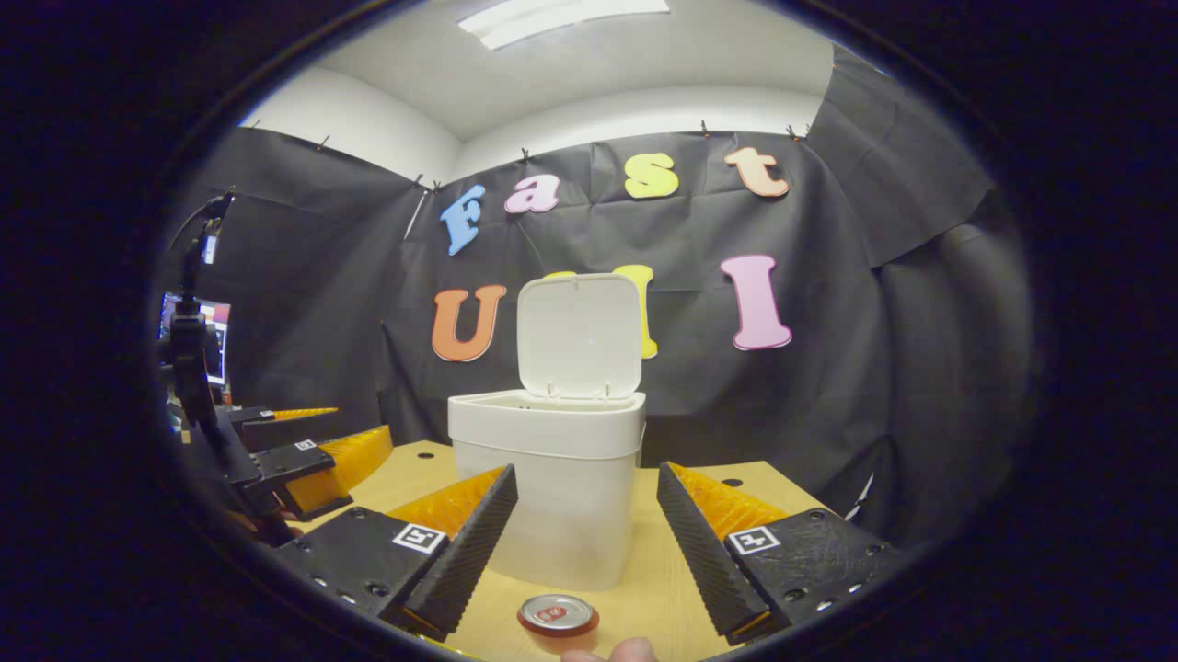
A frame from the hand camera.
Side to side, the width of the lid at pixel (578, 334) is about 190 millimetres.
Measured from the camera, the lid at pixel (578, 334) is 432 millimetres away.
